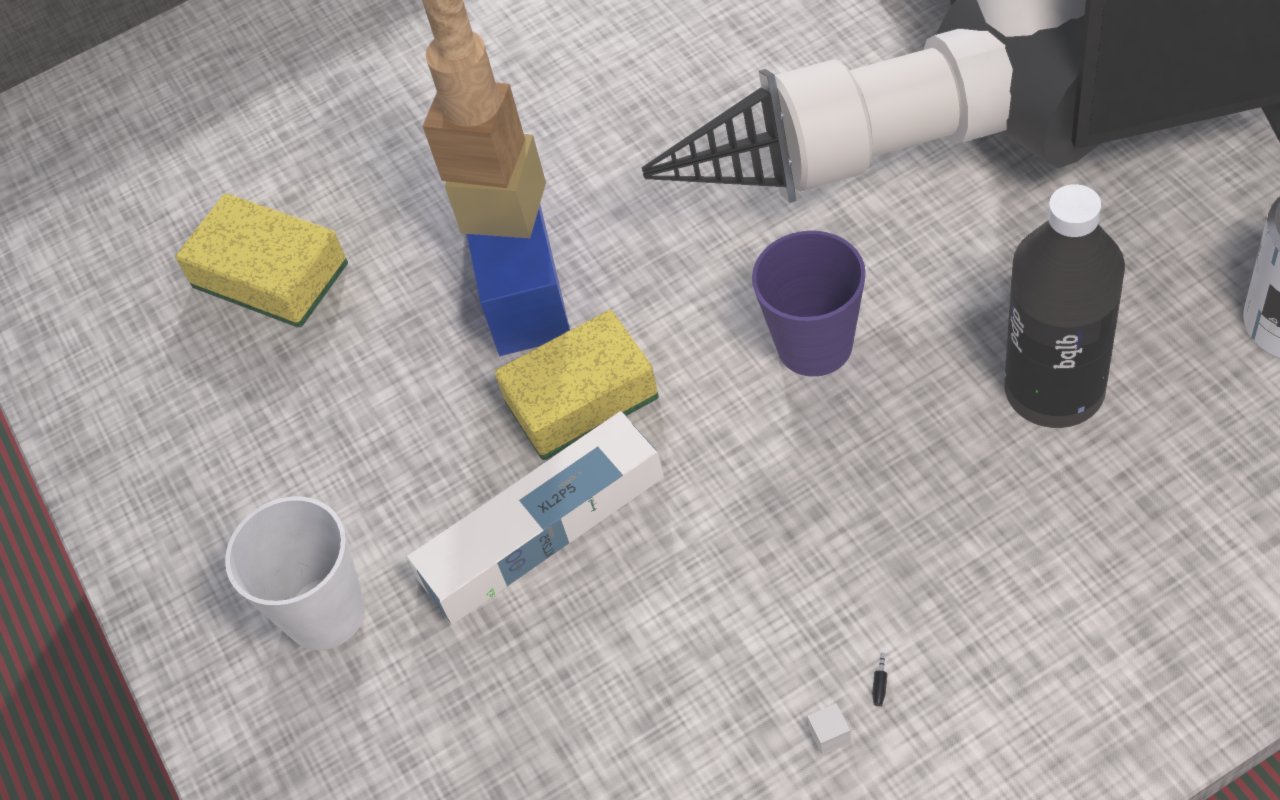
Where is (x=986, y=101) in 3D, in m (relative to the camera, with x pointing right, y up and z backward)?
(0.240, 0.207, -1.208)

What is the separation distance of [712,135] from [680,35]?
266 millimetres

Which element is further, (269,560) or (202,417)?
(202,417)

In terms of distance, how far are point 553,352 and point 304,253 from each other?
0.731 ft

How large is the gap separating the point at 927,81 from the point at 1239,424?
1.032 ft

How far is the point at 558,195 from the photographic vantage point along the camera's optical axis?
53.60 inches

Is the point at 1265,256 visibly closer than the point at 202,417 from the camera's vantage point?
Yes

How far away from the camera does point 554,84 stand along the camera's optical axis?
1.429m

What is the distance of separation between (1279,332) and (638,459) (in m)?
0.438

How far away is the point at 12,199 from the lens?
1.440 metres

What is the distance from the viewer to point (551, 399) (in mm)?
1205

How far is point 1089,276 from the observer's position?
1.063 m

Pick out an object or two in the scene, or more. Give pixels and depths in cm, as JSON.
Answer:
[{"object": "cup", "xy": [810, 290], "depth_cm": 124.1}, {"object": "plug", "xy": [879, 683], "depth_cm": 109.1}]

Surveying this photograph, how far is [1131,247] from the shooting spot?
1.260 meters

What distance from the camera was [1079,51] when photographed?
3.885ft

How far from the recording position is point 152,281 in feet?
4.492

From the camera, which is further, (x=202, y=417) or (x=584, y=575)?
(x=202, y=417)

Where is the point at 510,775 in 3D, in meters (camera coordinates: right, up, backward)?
(-0.082, -0.237, -1.099)
